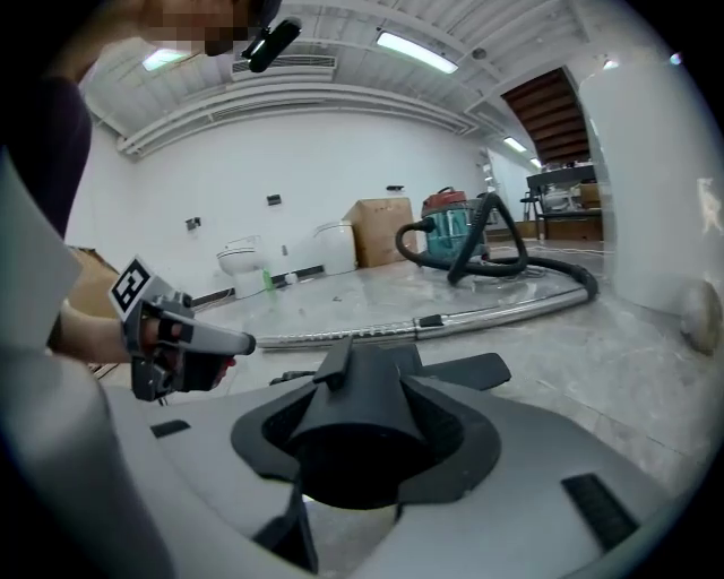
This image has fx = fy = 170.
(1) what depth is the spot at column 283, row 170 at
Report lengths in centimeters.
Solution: 186.9 cm
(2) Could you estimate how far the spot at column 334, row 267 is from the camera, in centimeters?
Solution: 161.6 cm
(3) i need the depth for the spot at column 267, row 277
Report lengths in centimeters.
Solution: 147.7 cm
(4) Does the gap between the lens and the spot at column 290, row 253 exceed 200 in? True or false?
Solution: false
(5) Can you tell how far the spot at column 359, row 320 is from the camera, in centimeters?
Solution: 43.7 cm
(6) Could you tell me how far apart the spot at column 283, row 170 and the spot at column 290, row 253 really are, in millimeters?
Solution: 1145 mm
